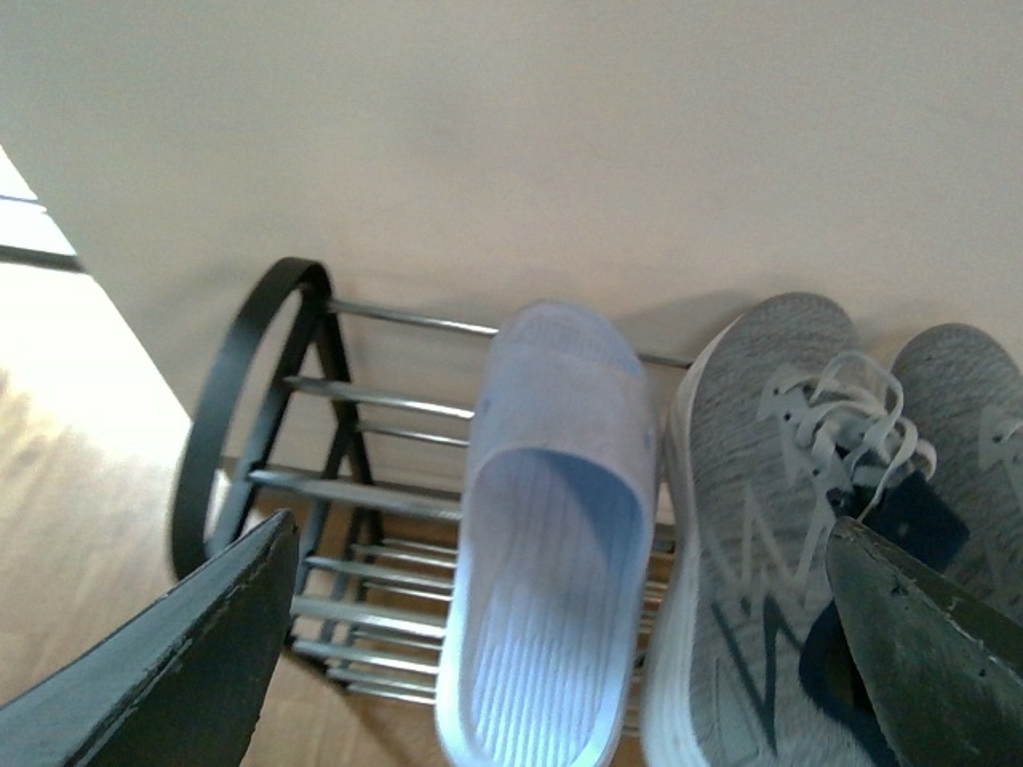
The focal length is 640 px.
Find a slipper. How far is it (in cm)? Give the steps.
Location: (552, 528)
Endpoints: (460, 528), (649, 553)
Size in the image = √((649 - 460)² + (553 - 528)²) = 191 px
Physical size ≈ 8.8 cm
Distance from the camera = focal length · physical size / size in the image = 640 · 8.8 / 191 = 29.5 cm
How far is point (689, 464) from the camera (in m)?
0.315
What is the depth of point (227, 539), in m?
0.294
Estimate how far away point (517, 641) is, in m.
0.281
